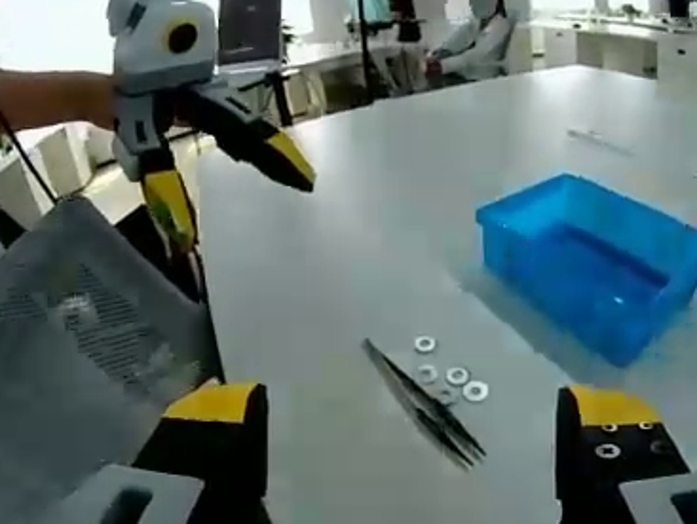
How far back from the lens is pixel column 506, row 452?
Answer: Approx. 0.19 meters.
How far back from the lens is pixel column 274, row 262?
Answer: Approx. 0.40 meters.
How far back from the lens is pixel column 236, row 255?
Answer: Approx. 0.43 meters.
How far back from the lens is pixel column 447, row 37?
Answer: Approx. 2.19 meters.
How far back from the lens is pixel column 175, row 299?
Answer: Approx. 0.33 meters.
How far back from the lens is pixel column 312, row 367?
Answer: Approx. 0.28 meters.
